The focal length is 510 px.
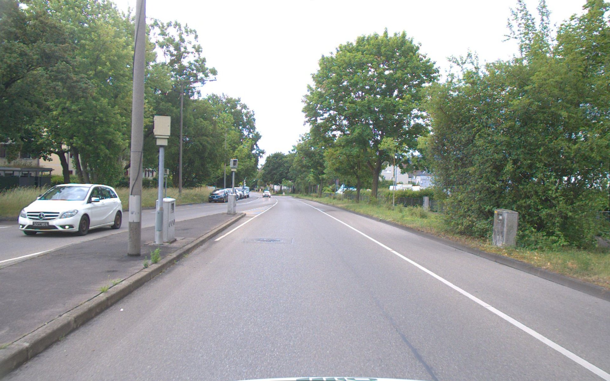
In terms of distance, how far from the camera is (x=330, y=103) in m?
40.0

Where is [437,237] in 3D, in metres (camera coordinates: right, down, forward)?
(4.10, 1.53, 16.56)

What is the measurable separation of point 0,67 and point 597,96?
22001 mm

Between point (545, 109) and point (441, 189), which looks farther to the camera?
point (441, 189)

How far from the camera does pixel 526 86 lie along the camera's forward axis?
48.9ft

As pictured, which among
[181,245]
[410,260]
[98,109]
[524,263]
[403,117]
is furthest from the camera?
[403,117]

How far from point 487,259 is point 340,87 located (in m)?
30.1

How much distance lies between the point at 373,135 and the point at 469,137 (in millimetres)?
23221

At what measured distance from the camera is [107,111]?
112 feet

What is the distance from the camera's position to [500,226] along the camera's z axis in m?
13.3

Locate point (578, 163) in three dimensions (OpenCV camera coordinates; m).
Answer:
(6.60, -0.55, 12.60)

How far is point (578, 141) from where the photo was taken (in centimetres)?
1373

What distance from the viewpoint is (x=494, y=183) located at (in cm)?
1527

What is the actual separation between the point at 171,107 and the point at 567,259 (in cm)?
4295

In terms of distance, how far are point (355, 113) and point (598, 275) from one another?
112ft

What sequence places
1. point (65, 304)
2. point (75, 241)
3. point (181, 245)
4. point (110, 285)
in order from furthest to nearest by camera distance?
point (75, 241) > point (181, 245) > point (110, 285) > point (65, 304)

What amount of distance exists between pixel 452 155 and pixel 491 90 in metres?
2.17

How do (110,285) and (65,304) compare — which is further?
(110,285)

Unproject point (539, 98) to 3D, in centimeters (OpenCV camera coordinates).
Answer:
(593, -219, 1325)

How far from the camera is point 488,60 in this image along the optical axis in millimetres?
13524

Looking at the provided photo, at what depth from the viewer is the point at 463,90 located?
14716 mm

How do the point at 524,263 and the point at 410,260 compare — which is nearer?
the point at 524,263

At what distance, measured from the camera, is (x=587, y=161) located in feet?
41.2
